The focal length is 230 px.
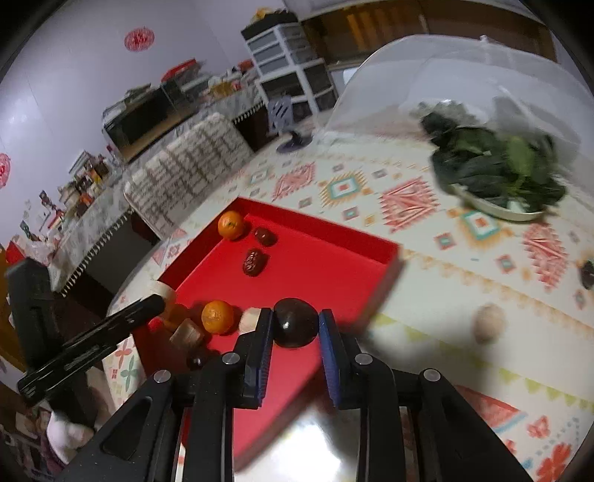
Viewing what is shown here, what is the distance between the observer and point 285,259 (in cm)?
24.4

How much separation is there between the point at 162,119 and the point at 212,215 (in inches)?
41.64

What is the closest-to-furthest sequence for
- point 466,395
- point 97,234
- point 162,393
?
point 162,393 < point 466,395 < point 97,234

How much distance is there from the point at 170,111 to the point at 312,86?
2.717ft

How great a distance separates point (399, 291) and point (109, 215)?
1.247 meters

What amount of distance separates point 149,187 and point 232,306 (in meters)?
0.494

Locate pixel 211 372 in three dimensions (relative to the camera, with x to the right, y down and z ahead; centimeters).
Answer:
(-2.8, 3.9, 6.7)

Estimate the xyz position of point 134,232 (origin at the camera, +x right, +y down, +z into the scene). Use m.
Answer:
(-1.145, -0.169, 1.346)

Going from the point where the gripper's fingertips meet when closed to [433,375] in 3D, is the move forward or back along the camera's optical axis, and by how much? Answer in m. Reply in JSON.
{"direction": "back", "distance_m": 0.069}

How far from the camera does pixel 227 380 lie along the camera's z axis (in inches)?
2.56

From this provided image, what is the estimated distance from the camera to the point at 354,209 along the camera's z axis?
0.851 ft

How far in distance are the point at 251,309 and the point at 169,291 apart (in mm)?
87

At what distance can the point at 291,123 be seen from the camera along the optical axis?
0.391 meters

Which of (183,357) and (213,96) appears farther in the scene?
(213,96)

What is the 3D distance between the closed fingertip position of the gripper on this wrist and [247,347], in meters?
0.048

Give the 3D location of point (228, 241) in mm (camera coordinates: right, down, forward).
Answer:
(-88, -20, 302)

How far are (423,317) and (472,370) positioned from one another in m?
0.062

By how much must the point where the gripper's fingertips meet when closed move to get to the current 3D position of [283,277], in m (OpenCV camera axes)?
(-0.011, -0.015, 0.100)

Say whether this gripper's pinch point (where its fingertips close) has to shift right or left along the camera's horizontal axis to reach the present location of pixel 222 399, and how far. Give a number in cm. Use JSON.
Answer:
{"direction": "left", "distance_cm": 2.2}

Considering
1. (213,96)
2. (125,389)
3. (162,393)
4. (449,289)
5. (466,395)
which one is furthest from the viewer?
(213,96)

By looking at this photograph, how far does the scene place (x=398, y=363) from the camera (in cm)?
14.1

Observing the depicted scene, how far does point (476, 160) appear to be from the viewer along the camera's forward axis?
6.16 inches

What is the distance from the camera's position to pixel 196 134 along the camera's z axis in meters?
0.561

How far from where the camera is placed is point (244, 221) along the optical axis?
0.288m

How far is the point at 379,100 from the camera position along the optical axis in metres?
0.334

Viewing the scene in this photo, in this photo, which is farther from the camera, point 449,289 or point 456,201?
point 456,201
